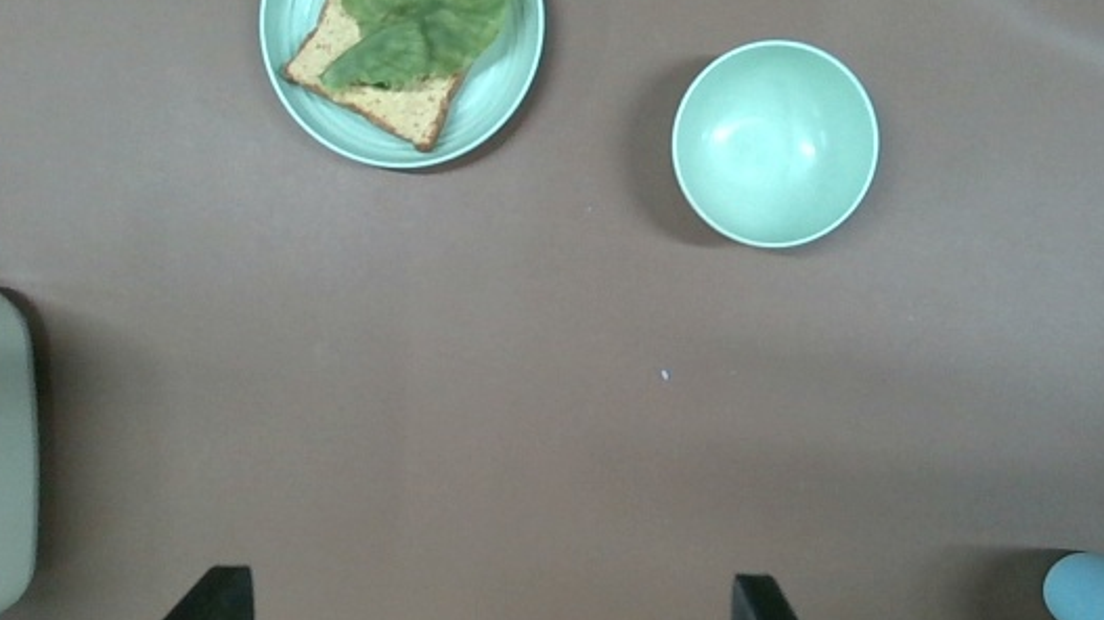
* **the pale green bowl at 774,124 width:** 133 mm.
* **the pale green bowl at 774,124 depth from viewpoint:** 572 mm.
